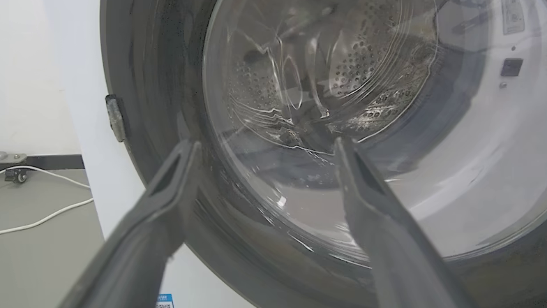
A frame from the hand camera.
### Depth reading at the surface at (129, 162)?
A. 409mm
B. 1475mm
C. 215mm
D. 777mm
A. 409mm

### Report the point-to-point distance between the surface at (30, 116) and the surface at (472, 79).
A. 1134mm
B. 540mm
C. 2380mm
A. 1134mm

### Tell me how far into the scene the surface at (430, 68) sits, measured from the camera.
A. 88mm
B. 192mm
C. 419mm
C. 419mm

### What's the depth to the surface at (472, 79)?
A. 682mm
B. 407mm
C. 1143mm
D. 243mm
B. 407mm

### Estimate the real-world distance between the surface at (129, 162) and the surface at (141, 109).
A. 247mm
B. 93mm
C. 152mm
B. 93mm

